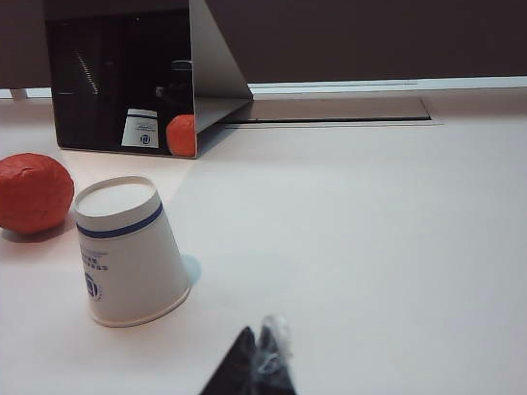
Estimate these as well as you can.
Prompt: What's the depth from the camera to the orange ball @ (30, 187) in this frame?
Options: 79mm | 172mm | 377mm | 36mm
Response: 377mm

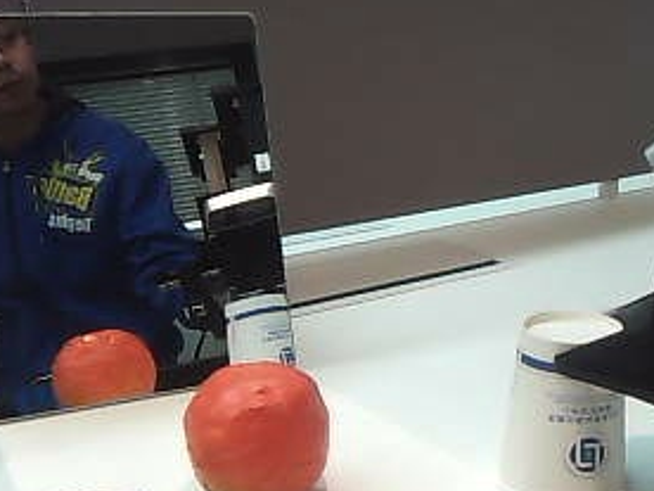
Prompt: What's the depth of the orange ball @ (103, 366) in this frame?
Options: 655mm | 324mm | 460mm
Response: 655mm

